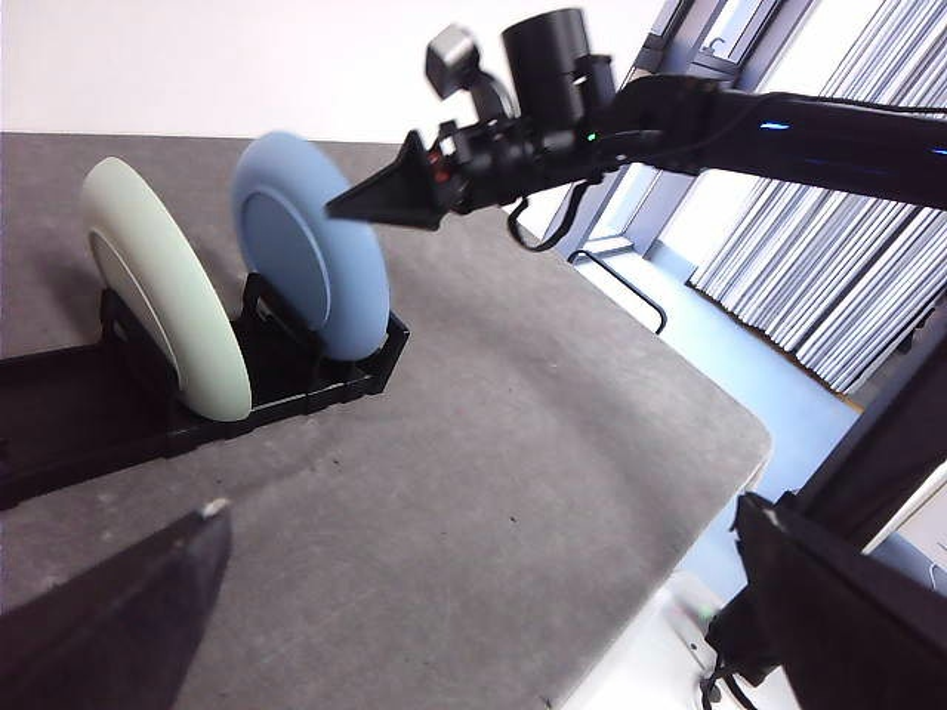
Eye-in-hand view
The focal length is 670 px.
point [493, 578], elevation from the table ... 0.00 m
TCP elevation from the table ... 0.33 m
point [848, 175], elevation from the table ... 0.38 m
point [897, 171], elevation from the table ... 0.39 m
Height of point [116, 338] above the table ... 0.03 m
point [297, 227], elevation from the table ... 0.17 m
